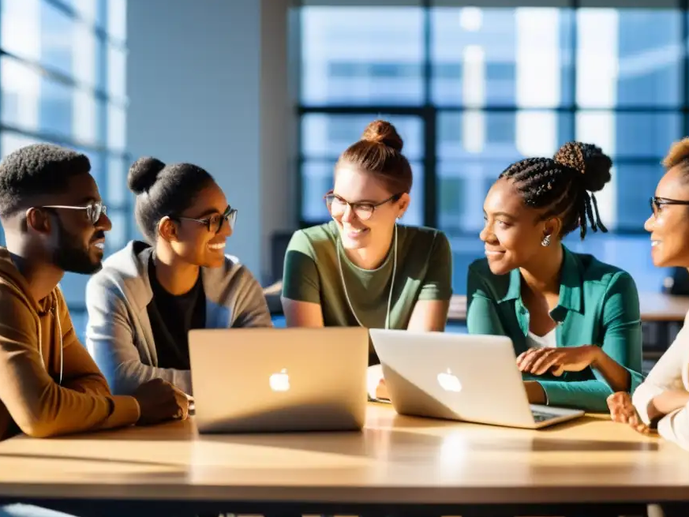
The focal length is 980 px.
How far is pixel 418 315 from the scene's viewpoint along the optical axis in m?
2.60

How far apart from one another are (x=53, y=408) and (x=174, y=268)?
2.14 ft

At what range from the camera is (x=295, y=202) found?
29.4 ft

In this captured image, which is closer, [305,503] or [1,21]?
[305,503]

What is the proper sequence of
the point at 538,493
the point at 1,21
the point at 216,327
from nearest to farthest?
the point at 538,493 → the point at 216,327 → the point at 1,21

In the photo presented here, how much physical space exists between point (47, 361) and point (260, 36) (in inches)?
223

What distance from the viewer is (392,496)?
1.48m

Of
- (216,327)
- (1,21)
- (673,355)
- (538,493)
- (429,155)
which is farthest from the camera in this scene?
(429,155)

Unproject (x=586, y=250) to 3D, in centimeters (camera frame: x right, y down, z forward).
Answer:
(216, -7, 874)

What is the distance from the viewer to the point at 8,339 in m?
1.79

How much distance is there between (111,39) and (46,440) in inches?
318

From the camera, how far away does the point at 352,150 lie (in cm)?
259

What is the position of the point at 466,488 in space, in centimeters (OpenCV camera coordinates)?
(18, 35, 148)

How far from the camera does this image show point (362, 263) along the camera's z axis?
8.61 feet

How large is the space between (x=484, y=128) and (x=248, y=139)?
8.36 feet

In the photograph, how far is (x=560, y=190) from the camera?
2.37 m

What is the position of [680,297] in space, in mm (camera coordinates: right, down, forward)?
(1684, 198, 4900)

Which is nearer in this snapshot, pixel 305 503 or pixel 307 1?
pixel 305 503

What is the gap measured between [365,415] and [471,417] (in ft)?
0.71

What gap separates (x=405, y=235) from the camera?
267cm

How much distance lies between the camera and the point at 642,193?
8.93m

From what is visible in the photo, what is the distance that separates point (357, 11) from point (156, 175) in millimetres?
6787

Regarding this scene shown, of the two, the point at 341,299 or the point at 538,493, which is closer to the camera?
the point at 538,493
